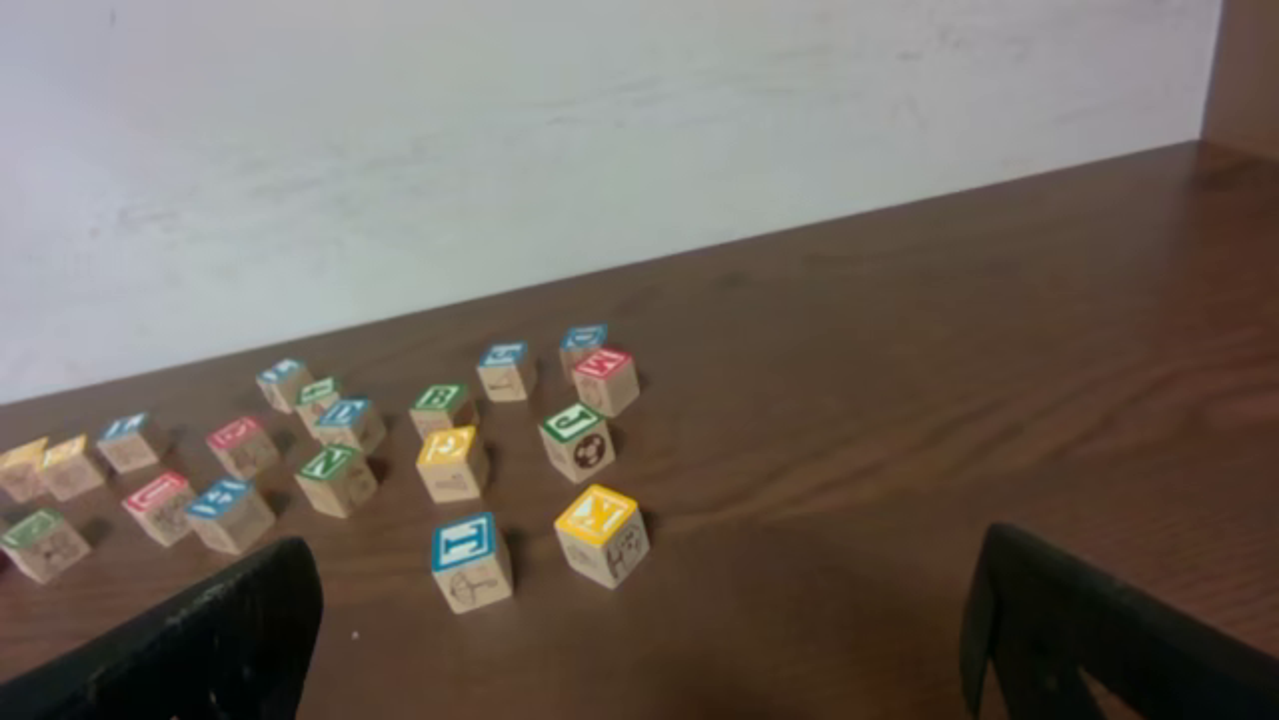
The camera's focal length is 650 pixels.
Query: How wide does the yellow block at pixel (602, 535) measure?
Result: Approximately 44 millimeters
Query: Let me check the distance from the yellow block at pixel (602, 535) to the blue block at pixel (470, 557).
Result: Approximately 61 millimeters
